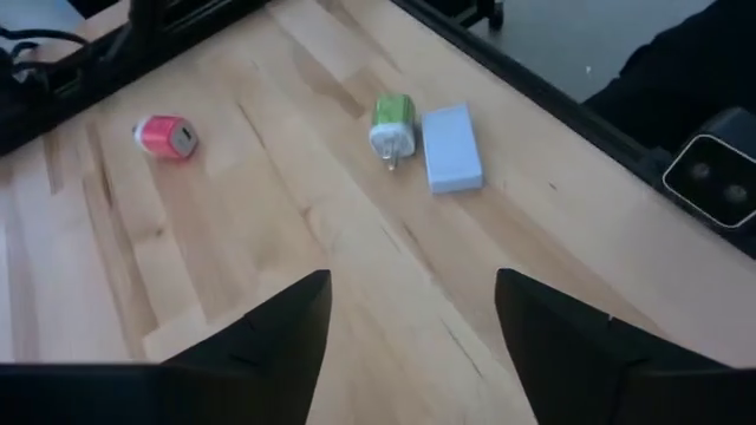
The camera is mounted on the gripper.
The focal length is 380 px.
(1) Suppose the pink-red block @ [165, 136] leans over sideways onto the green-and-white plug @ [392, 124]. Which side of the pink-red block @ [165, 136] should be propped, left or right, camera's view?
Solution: Right.
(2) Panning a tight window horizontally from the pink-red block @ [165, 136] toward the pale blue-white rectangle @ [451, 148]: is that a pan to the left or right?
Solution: Right.
